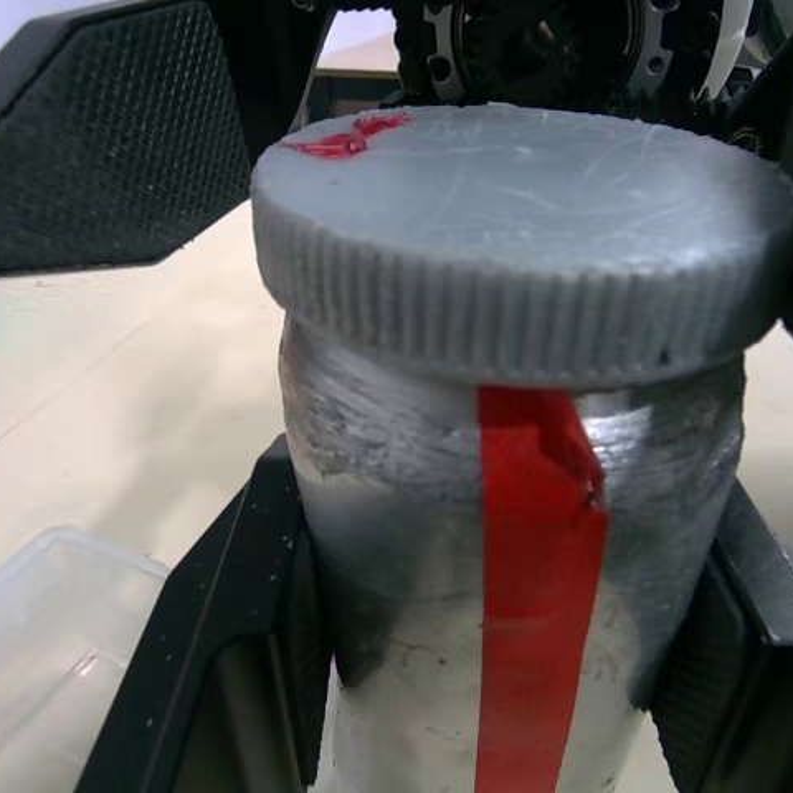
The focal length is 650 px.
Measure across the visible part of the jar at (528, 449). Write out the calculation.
Real size ≈ 4.2 cm
Endpoints: (291, 449), (739, 449)
Size in pixels = 739 - 291 = 448 px
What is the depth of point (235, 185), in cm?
8.7
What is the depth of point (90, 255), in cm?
6.9
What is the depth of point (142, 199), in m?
0.073
